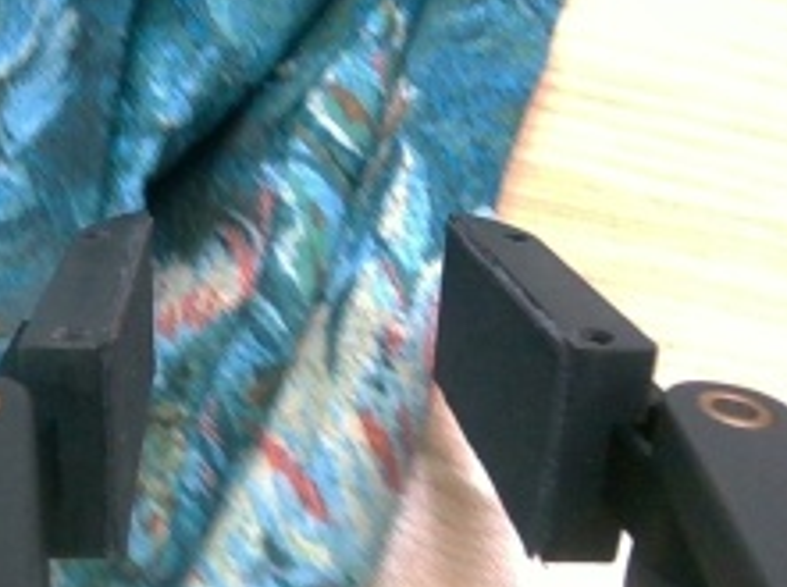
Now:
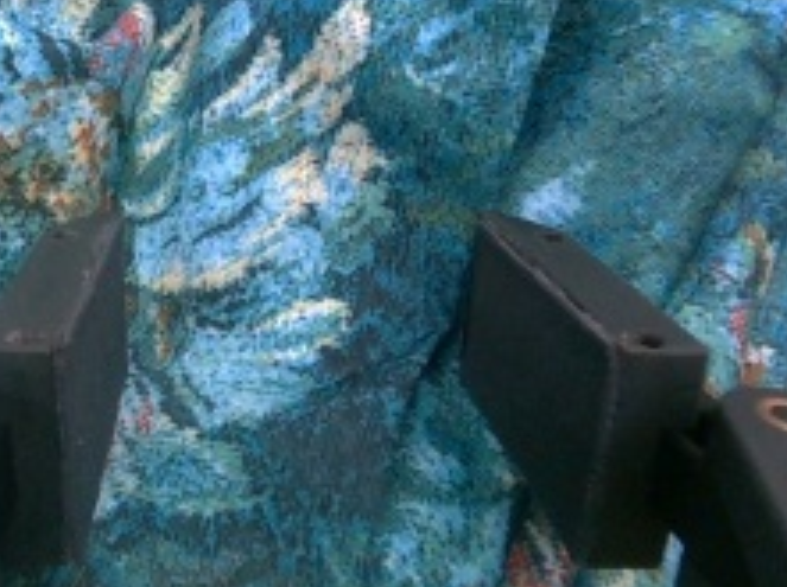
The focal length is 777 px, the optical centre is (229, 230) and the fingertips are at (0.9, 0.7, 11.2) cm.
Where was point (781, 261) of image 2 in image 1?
[423, 30]
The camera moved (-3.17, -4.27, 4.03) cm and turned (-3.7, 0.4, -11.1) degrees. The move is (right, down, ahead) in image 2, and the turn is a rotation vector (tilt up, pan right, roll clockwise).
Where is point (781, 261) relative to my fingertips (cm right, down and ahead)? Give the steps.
In image 1: (423, 30)
Lens distortion: small
Without the rotation = (423, 30) rotated by (3.7, -0.4, 11.1) degrees = (461, 18)
Disparity in x = 461 - 781 = -320 px
Pixels from centre = 461 - 229 = 232 px
Depth = (focal length * move right - pixels from centre * move ahead) / disparity = (777 * (-3.17) - 232 * 4.03) / (-320) = (-2463.09 - 934.96) / (-320) = -3398.05 / (-320) = 10.6 cm
Right of the camera = (x - centre x) * depth / focal length = (781 - 229) * 10.6 / 777 = 7.5 cm
Down from the camera = (y - centre y) * depth / focal length = (261 - 230) * 10.6 / 777 = 0.4 cm
From the fingertips = (right, down, depth) - fingertips = (7.5, 0.4, 10.6) - (0.9, 0.7, 11.2) = (6.6, -0.3, -0.6) cm
Would closing now pinch that exact spot? no
